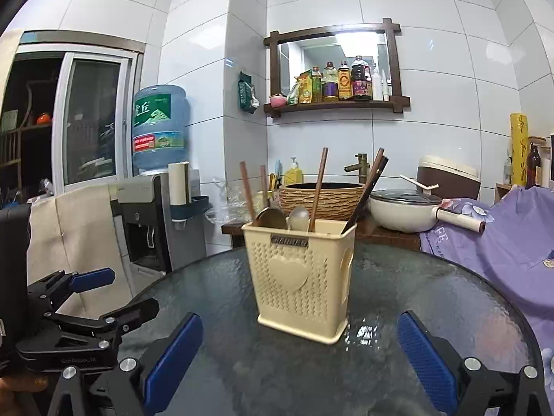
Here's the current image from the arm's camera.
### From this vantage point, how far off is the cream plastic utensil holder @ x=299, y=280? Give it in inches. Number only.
11.9

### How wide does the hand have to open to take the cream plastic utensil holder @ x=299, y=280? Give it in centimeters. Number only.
5.6

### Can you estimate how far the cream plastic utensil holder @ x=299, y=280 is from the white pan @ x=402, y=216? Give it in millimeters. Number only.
589

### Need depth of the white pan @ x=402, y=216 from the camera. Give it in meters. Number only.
0.760

